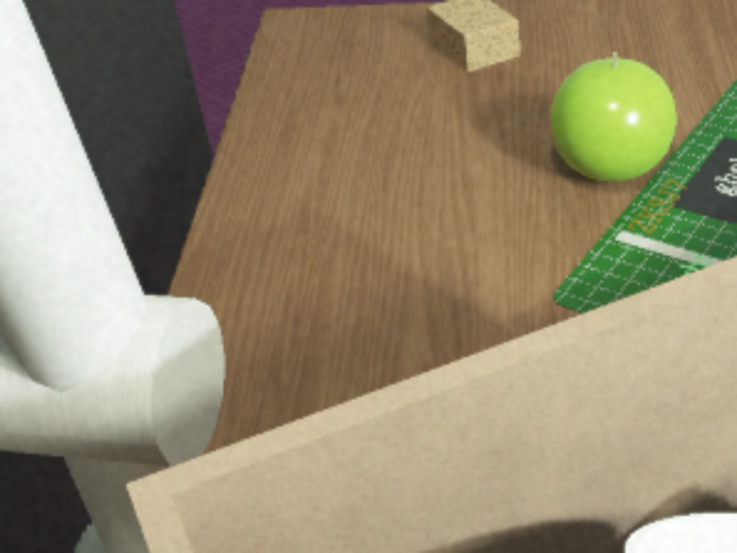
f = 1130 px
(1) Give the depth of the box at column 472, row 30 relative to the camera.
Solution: Approximately 88.2 centimetres.
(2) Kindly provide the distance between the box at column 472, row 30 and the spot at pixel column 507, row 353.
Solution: Around 61.2 centimetres.
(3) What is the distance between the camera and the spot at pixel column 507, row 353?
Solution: Approximately 30.9 centimetres.
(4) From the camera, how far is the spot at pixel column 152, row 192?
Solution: The spot at pixel column 152, row 192 sits about 95.1 centimetres away.
